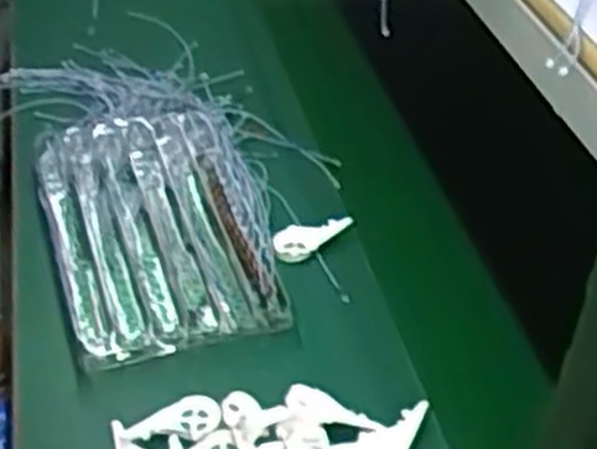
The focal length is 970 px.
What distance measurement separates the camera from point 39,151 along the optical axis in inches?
46.46

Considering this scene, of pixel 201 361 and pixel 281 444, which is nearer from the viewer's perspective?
pixel 281 444

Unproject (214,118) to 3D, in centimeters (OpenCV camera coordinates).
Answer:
(-10.8, -13.7, 124.7)

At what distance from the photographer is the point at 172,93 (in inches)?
51.43

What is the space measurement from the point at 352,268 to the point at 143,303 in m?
0.232

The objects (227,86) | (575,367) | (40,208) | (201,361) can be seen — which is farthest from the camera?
(227,86)

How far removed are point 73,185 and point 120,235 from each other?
0.344 feet

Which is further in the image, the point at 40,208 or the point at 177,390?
the point at 40,208

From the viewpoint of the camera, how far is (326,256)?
1080 millimetres

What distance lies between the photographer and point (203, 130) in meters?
1.220

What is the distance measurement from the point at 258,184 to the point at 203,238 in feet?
0.349

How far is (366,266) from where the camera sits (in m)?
1.076

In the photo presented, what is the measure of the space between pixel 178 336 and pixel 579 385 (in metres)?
0.503

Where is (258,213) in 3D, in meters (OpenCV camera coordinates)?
(-0.046, -0.012, 1.110)

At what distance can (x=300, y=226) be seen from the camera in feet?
3.625

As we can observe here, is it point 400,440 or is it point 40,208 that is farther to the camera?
point 40,208

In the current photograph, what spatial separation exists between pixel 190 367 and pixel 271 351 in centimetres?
8.0

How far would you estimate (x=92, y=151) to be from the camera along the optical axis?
116.3 centimetres

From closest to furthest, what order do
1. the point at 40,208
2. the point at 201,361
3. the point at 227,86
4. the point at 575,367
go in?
the point at 575,367, the point at 201,361, the point at 40,208, the point at 227,86

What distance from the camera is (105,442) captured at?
0.888 metres

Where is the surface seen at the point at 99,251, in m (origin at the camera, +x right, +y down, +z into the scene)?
(-0.214, 0.028, 1.044)

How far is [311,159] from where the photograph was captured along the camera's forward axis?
1.234 metres

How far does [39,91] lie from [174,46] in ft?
0.671
